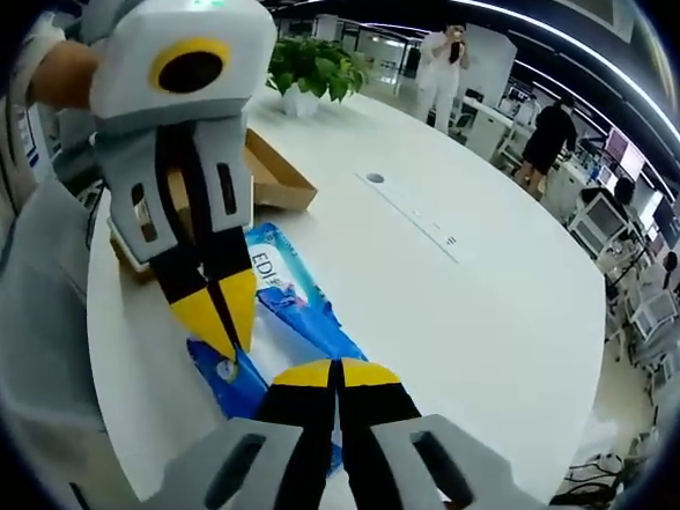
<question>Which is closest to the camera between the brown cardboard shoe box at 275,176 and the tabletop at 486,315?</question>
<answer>the tabletop</answer>
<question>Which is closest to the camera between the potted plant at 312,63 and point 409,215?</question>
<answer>point 409,215</answer>
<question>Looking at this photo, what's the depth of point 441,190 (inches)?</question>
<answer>20.8 inches</answer>
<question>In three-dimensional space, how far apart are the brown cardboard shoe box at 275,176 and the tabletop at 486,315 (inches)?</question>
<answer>17.1 inches</answer>
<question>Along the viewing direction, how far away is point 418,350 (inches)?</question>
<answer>10.6 inches</answer>
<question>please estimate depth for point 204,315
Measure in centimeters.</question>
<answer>9.9 centimeters</answer>
